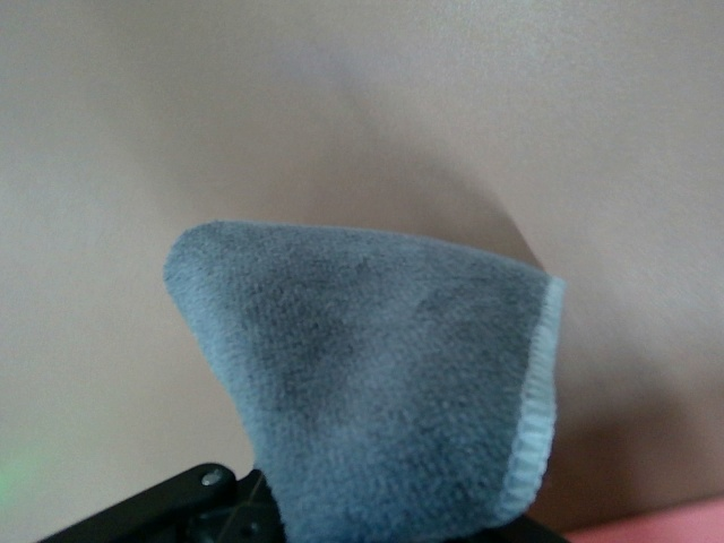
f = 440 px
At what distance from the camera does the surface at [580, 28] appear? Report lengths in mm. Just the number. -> 158
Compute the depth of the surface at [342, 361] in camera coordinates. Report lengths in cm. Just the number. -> 12.1
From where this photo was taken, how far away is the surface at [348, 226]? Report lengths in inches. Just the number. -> 8.1
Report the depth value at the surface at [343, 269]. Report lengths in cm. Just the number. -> 15.3
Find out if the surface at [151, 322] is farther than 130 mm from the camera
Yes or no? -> Yes.
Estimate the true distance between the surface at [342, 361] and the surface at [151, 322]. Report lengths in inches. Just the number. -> 7.1
